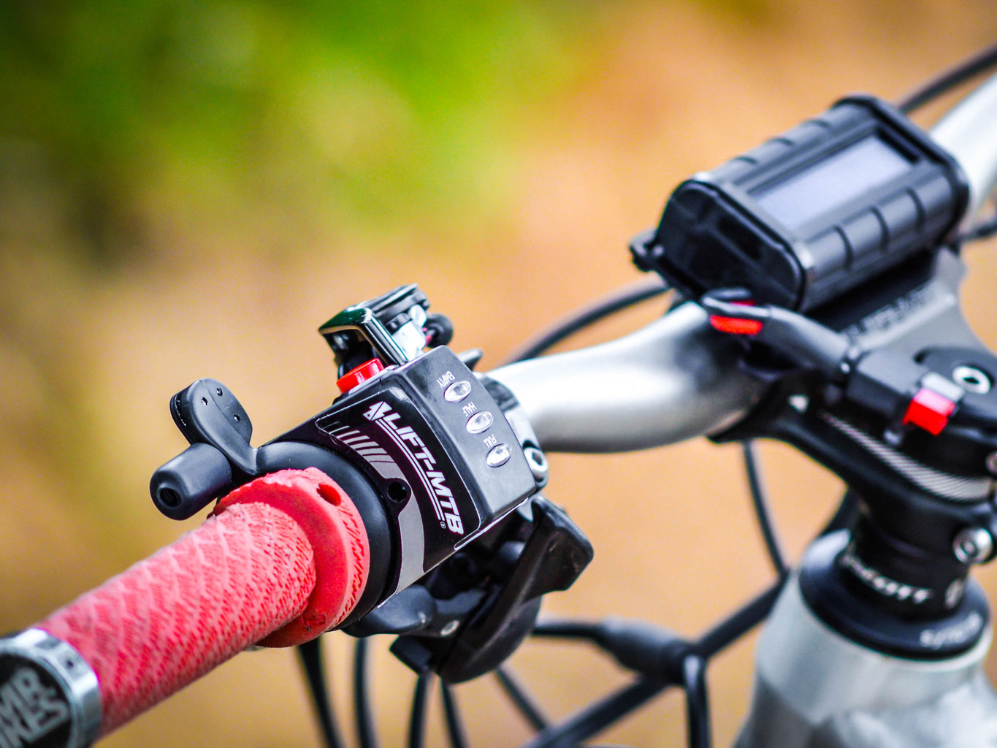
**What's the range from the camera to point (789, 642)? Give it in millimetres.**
517 millimeters.

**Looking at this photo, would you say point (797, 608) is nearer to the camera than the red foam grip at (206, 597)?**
No.

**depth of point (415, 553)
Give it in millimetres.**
394 millimeters.

